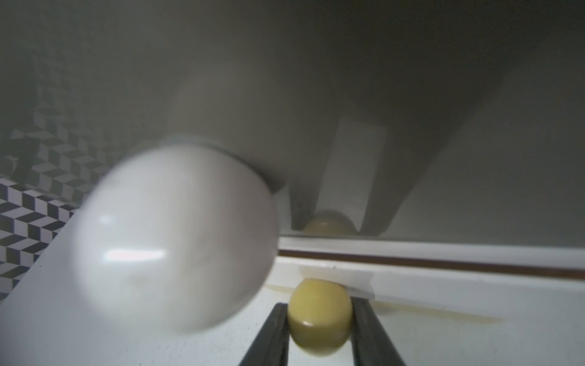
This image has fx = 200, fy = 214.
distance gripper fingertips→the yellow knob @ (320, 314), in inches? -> 0.7 in
